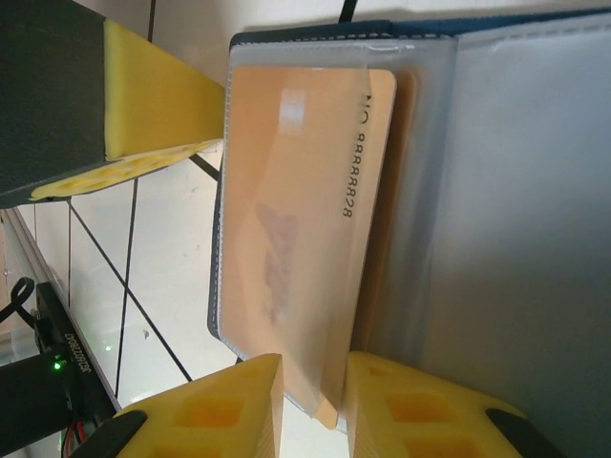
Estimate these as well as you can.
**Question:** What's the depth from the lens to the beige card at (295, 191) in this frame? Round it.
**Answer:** 0.09 m

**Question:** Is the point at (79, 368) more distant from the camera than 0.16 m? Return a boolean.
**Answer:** True

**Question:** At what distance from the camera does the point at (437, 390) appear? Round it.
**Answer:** 0.07 m

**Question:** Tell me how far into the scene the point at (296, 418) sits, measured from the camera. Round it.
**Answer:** 0.12 m

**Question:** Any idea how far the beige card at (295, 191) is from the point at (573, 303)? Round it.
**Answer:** 0.06 m

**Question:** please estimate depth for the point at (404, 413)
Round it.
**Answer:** 0.07 m

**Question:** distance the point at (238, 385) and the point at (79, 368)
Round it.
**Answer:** 0.28 m

